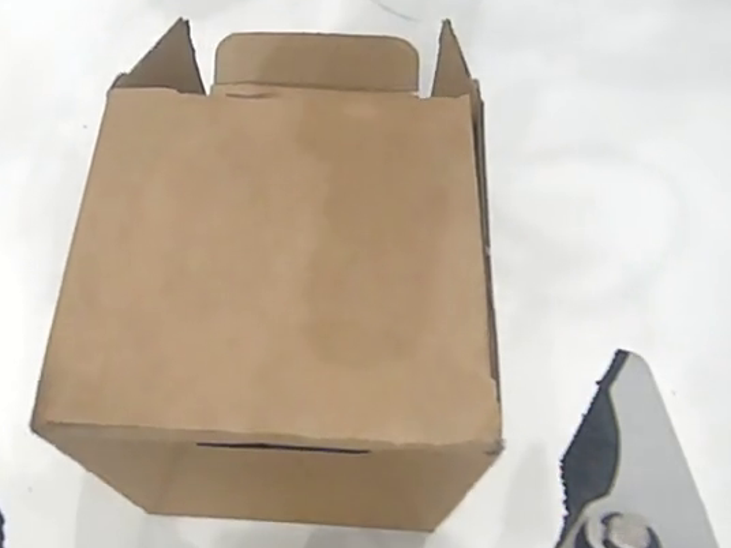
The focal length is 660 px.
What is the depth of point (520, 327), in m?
0.203
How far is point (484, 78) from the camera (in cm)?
24.9
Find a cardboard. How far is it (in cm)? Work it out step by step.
Position in the image: (270, 337)
Opposite edges: (64, 273), (490, 278)
Apparent span = √((490 - 64)² + (278 - 273)²) = 426 px
Real span ≈ 7.8 cm
Depth = focal length · real span / apparent span = 660 · 7.8 / 426 = 12.1 cm
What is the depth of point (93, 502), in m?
0.185
